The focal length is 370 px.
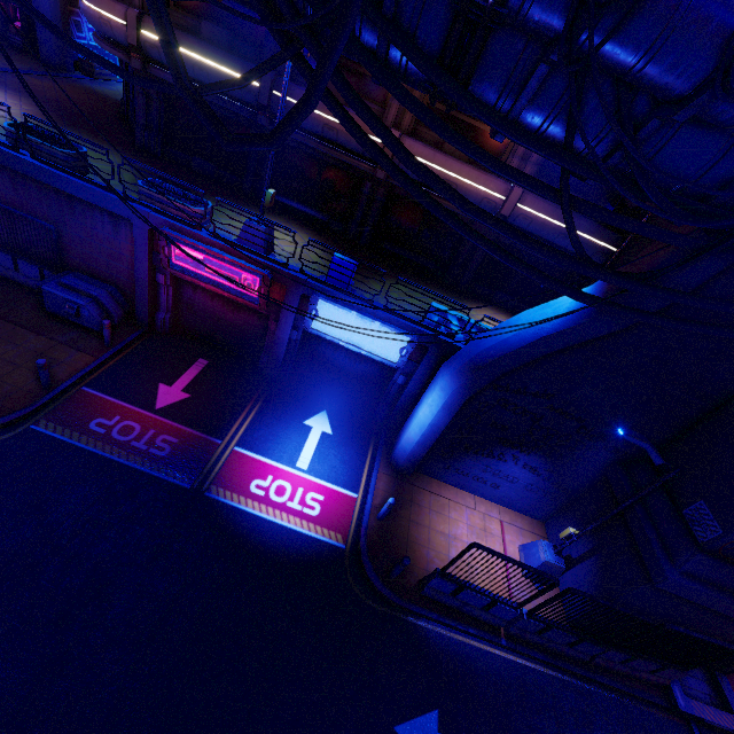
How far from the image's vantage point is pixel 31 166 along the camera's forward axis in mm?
11422

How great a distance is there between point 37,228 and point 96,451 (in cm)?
818

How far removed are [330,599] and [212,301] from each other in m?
10.9

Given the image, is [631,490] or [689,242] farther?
[631,490]

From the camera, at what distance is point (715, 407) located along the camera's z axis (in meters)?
10.0

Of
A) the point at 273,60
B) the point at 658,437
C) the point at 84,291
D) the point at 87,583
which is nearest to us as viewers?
the point at 273,60

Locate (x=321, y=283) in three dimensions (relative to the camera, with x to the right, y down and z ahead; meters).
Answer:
(-1.49, -2.73, 12.06)

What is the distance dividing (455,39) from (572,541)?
41.6 ft

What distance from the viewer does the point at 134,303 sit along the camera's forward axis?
46.1ft

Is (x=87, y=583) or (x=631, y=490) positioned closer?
(x=87, y=583)

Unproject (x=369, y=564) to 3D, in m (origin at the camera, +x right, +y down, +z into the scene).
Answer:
(0.08, 5.65, 10.48)

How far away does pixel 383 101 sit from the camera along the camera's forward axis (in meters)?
14.2

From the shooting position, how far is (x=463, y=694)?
29.9ft

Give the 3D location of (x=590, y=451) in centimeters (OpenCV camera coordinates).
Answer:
(709, 268, 1167)

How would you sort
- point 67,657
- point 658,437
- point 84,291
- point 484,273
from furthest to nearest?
1. point 484,273
2. point 84,291
3. point 658,437
4. point 67,657

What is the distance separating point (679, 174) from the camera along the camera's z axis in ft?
16.6

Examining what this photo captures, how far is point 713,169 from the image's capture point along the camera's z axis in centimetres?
489

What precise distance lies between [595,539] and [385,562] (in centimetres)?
667

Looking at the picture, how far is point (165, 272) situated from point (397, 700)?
1444cm

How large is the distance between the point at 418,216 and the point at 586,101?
12.0 metres

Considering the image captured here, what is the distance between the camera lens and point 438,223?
1627 centimetres

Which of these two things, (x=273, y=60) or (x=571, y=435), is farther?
(x=571, y=435)

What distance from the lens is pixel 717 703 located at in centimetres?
1105
